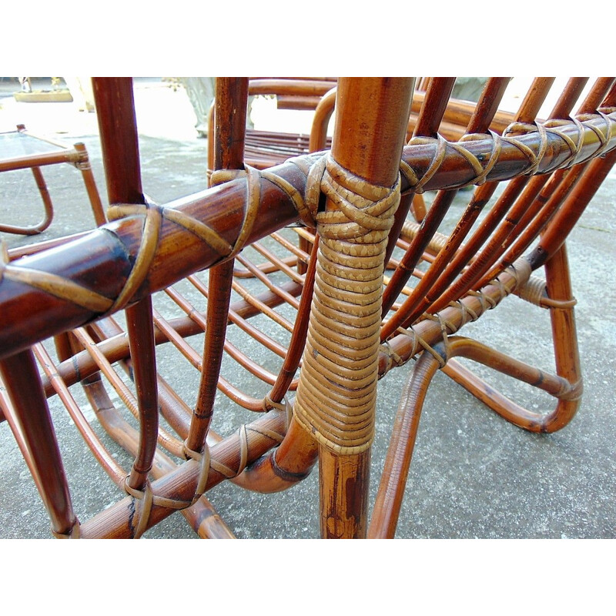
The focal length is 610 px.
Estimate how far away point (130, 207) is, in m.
0.266
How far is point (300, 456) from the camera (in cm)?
45.3
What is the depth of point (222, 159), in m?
0.298
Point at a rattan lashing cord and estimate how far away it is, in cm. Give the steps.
Location: (345, 308)
Edges: (336, 451), (352, 174)
Size in the image = √((352 - 336)² + (451 - 174)²) = 277 px
True size ≈ 15.9 cm
Distance = focal length · true size / size in the image = 610 · 15.9 / 277 = 35.0 cm
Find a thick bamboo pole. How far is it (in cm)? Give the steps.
Location: (376, 165)
Edges: (339, 537), (373, 78)
Size in the image = √((373 - 339)² + (537 - 78)²) = 460 px
True size ≈ 22.7 cm
Distance = focal length · true size / size in the image = 610 · 22.7 / 460 = 30.1 cm
